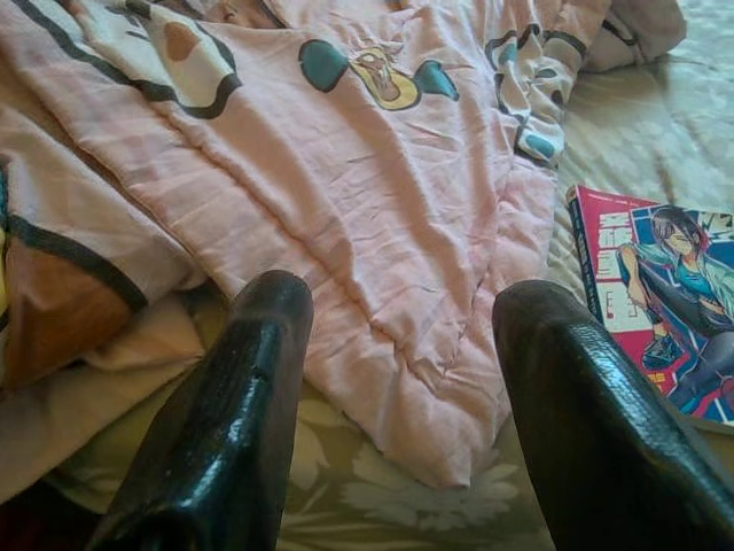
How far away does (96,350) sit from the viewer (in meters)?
0.24

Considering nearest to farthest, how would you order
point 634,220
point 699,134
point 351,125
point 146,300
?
point 146,300 → point 351,125 → point 634,220 → point 699,134

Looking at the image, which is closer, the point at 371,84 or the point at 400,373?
the point at 400,373

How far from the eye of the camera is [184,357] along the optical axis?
26.1 cm

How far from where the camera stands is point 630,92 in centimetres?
56.8

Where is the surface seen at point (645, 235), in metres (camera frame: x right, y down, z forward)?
(0.239, -0.035, 0.393)

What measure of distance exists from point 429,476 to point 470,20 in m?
0.45

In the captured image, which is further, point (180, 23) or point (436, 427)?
point (180, 23)

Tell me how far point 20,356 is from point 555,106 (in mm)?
473

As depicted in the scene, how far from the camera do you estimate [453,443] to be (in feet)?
0.84

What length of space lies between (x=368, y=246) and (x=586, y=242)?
0.19m

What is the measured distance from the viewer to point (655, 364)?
0.31 m

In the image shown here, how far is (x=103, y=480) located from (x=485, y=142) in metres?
0.38

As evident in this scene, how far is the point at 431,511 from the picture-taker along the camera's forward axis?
11.38 inches

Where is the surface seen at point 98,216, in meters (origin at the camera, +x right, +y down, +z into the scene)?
(-0.133, -0.029, 0.225)

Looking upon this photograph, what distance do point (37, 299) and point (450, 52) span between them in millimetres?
393

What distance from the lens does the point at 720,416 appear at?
0.963ft

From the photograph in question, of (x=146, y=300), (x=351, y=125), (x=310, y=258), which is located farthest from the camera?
(x=351, y=125)

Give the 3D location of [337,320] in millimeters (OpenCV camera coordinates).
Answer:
(-18, 26, 270)

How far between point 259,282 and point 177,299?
0.18 meters

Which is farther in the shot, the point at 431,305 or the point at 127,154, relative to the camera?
the point at 431,305

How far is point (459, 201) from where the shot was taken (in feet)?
1.15

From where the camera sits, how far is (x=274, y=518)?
7.2 centimetres
